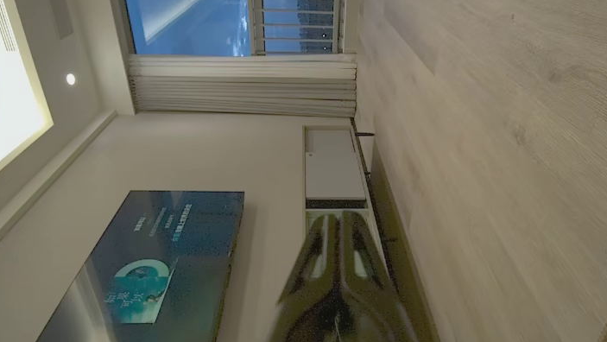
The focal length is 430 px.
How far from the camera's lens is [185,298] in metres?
2.069

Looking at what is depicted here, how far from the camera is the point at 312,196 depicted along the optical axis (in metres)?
2.239

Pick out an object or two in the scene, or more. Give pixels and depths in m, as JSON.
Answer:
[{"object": "low cabinet", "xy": [332, 165], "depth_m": 2.528}, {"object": "wall-mounted screen", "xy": [148, 275], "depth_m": 2.205}]

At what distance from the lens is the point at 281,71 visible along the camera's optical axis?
4.015m

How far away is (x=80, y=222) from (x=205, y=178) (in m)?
0.826

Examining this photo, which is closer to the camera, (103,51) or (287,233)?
(287,233)

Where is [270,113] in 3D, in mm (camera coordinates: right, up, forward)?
(-306, 547, 4152)

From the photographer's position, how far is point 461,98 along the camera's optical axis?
4.511ft

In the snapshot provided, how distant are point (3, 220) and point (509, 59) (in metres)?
2.995

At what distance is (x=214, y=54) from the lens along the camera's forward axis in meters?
4.446

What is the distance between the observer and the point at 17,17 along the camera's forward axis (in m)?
3.247

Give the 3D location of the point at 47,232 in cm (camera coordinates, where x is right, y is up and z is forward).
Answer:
(-152.2, -36.9, 268.3)

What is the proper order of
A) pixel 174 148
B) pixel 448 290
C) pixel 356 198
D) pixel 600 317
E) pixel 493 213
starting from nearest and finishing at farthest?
pixel 600 317, pixel 493 213, pixel 448 290, pixel 356 198, pixel 174 148

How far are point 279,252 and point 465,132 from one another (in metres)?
1.410

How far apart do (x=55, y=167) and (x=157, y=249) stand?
4.943 feet

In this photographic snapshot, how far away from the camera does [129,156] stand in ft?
11.512

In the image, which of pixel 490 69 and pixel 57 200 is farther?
pixel 57 200

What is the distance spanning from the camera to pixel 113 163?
11.196 feet
